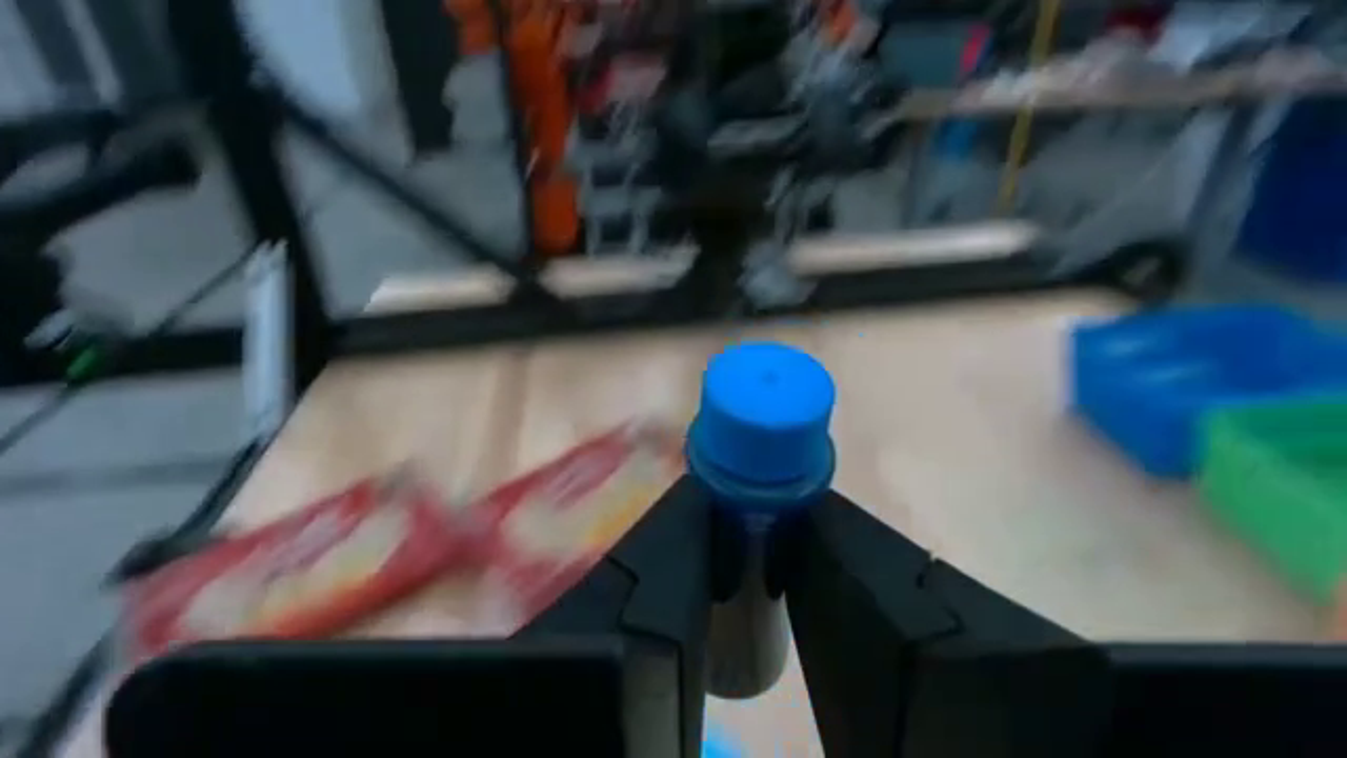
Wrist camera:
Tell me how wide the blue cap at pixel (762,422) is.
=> 0.018 metres
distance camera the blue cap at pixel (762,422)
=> 0.081 metres
